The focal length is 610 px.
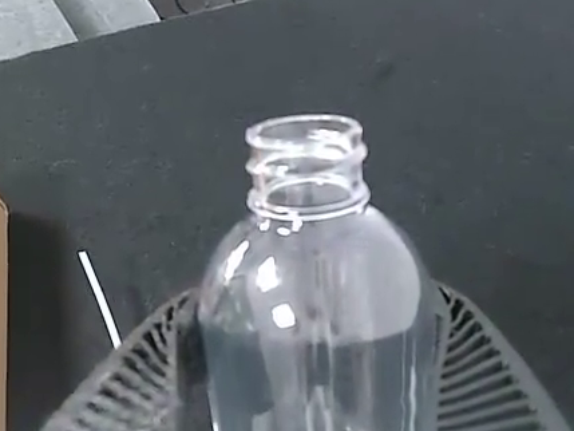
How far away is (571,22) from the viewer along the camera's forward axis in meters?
0.345

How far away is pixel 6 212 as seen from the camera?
33.4 cm

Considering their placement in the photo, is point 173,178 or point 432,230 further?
point 173,178

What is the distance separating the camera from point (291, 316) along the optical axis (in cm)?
10.7

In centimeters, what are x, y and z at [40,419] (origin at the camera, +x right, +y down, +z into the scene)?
(-10.7, 8.9, 27.4)

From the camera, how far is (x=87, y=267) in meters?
0.314

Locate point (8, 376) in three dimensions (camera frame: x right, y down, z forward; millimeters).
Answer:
(-126, 74, 286)

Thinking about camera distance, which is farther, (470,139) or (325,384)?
(470,139)

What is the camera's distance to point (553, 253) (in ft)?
0.879

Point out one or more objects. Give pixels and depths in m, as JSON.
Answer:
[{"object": "held bottle", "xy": [311, 277], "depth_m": 0.107}]

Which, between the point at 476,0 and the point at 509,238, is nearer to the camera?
the point at 509,238

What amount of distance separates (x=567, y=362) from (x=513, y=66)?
171mm

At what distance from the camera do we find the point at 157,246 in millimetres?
314

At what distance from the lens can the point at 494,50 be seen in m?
0.343

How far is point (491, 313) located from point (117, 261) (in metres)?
0.184

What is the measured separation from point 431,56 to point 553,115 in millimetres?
79

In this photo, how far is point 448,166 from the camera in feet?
1.000
